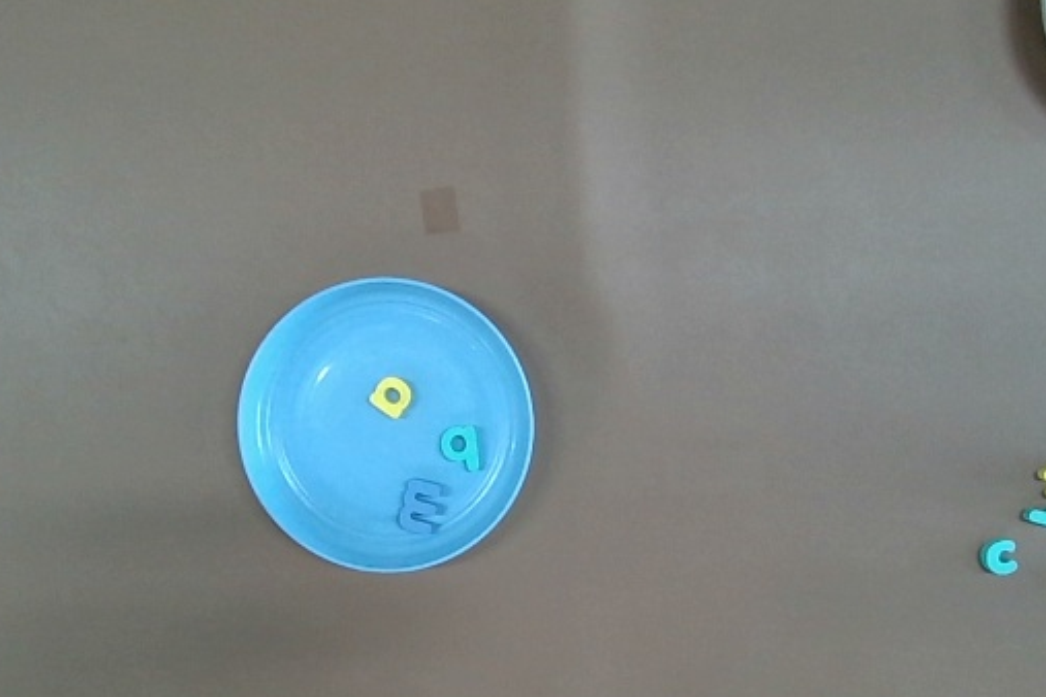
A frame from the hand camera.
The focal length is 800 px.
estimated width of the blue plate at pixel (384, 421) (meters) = 0.20
